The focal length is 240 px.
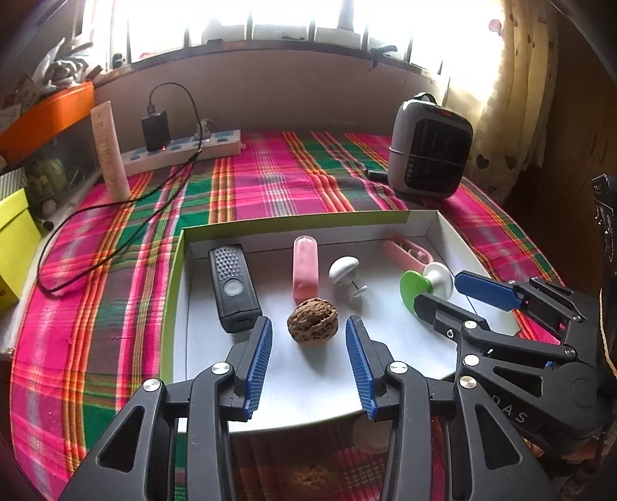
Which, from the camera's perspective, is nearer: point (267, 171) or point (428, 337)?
point (428, 337)

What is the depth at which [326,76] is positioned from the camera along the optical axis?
0.417 m

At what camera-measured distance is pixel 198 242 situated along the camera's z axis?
0.584 feet

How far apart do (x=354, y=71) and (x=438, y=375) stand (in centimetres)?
60.0

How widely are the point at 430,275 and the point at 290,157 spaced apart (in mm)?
286

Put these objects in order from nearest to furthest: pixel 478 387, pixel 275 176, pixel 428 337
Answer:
pixel 478 387 < pixel 428 337 < pixel 275 176

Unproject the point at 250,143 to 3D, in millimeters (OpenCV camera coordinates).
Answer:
(-107, -217, 390)

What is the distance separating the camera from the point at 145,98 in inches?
12.84

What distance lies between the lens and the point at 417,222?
218mm

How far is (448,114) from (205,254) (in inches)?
12.44

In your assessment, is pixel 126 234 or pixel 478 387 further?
pixel 126 234

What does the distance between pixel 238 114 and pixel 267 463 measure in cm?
56.4

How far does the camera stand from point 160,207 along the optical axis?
24.3cm

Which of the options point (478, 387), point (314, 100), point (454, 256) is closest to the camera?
point (478, 387)

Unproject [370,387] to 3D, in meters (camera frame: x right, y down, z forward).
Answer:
(0.021, 0.042, 0.070)

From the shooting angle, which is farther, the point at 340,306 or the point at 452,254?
the point at 452,254

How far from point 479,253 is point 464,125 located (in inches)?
6.51

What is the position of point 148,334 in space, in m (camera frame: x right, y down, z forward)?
(-0.116, 0.052, 0.138)

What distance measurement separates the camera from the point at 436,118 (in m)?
0.216

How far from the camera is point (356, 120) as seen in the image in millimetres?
512

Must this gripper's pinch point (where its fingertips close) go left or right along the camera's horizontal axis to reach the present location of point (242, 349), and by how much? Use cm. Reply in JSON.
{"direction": "left", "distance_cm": 2.6}

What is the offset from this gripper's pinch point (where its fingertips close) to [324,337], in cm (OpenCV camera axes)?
(1.0, 1.0, 0.5)

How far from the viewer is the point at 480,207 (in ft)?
1.051

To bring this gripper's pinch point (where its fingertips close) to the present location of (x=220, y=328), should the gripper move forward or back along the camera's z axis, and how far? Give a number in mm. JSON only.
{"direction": "forward", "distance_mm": 19}

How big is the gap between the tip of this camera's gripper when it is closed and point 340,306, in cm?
4.7

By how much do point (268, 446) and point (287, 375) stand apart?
0.047 m

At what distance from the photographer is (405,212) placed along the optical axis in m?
0.206
